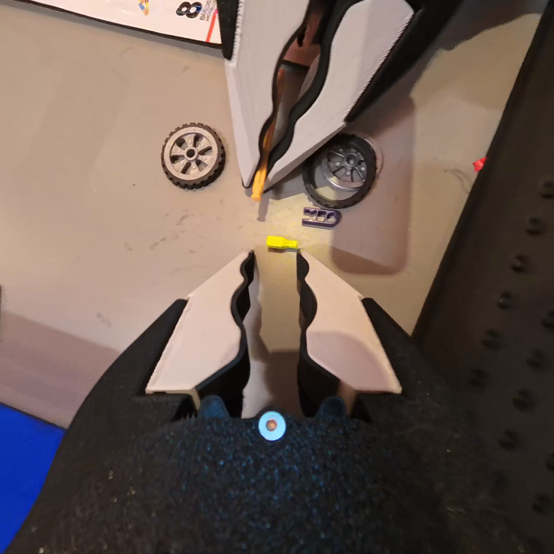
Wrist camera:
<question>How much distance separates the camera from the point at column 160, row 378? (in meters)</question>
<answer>Close to 0.065 meters.</answer>
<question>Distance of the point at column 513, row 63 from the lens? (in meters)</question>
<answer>The camera is 0.153 meters from the point at column 513, row 63.</answer>
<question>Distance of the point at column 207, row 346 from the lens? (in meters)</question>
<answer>It's roughly 0.074 meters from the lens.</answer>
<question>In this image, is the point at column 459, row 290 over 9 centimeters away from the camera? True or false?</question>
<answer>True.</answer>
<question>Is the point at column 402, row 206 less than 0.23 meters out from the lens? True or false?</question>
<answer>True.</answer>
